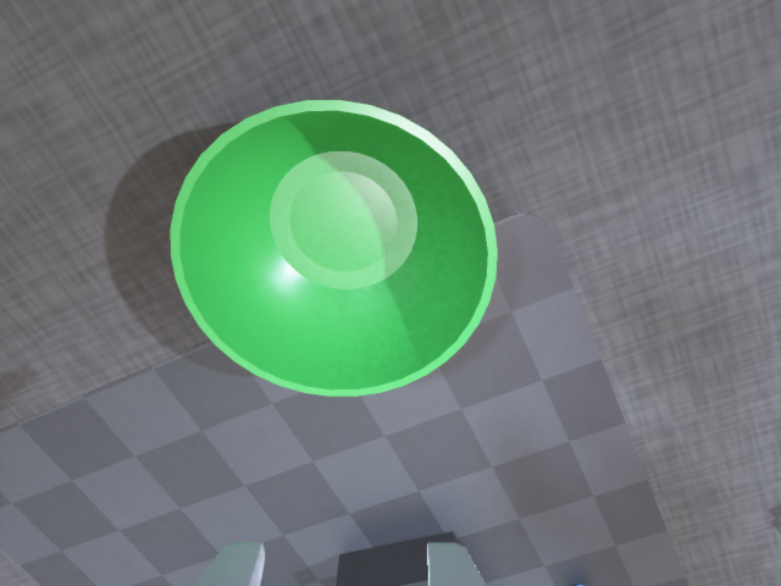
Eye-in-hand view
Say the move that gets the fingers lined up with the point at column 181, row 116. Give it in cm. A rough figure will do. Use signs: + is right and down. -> [-7, -3]
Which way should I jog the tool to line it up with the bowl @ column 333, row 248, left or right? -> left
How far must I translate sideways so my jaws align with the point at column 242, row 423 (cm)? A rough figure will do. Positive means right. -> -6
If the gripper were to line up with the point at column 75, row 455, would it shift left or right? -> left
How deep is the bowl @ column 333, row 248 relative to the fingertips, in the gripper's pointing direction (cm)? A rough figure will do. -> 15
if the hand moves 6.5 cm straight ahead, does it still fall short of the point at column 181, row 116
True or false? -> True
